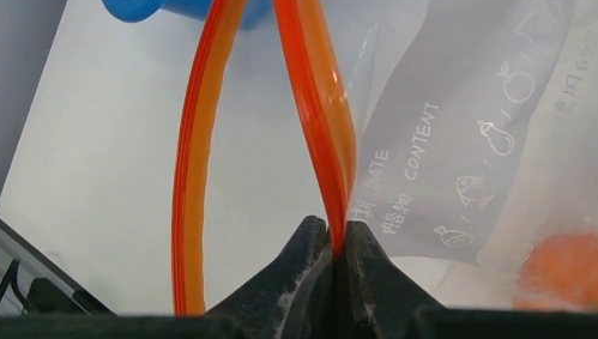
The range from the camera to the spot at pixel (67, 137) is 62.6 centimeters.
Looking through the camera, the spot at pixel (272, 83) is about 45.8 centimeters away.
When the spot at pixel (276, 203) and the spot at pixel (126, 246) are compared by camera distance, the farther is the spot at pixel (126, 246).
From where the picture was taken, the spot at pixel (122, 114) is about 57.2 centimeters away.
Measured from the camera, the spot at pixel (34, 274) is 61.3 centimeters away.
distance from the spot at pixel (132, 176) to the spot at pixel (67, 137) is roughly 13.2 centimeters
The spot at pixel (132, 176) sits 54.9 centimeters from the camera.
